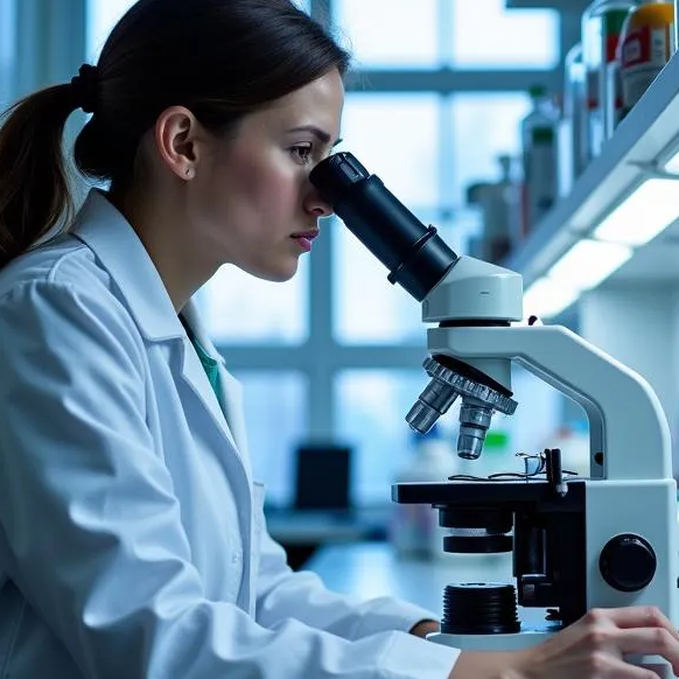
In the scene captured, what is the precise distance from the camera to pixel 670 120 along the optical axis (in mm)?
1391

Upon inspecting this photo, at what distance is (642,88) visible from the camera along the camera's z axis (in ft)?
5.43

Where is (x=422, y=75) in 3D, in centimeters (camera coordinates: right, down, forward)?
(34, -108, 572)

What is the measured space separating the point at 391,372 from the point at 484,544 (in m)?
4.42

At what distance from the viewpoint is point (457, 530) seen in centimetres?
129

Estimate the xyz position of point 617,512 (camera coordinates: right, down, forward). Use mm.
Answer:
(243, 152, 1230)

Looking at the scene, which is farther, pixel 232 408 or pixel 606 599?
pixel 232 408

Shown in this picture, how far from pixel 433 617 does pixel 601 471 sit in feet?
1.06

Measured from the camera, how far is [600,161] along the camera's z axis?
1.74 meters

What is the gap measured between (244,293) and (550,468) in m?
4.46

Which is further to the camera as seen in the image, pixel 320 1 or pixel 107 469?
pixel 320 1

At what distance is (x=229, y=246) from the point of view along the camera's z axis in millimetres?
1472

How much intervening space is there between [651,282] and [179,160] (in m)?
2.07

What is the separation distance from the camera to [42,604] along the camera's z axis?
3.73 feet

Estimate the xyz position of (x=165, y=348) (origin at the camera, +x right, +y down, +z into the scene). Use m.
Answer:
(-0.16, 0.01, 1.33)

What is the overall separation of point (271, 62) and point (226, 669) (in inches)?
25.5

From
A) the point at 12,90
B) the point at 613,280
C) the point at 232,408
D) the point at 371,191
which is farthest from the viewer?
the point at 12,90

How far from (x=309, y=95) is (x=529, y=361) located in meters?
0.39

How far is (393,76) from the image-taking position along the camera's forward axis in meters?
5.72

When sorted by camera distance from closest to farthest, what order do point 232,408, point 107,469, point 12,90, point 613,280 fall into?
point 107,469 → point 232,408 → point 613,280 → point 12,90

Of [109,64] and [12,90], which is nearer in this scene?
[109,64]

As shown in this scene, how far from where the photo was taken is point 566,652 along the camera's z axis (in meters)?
1.10

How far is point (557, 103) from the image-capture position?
2922 mm
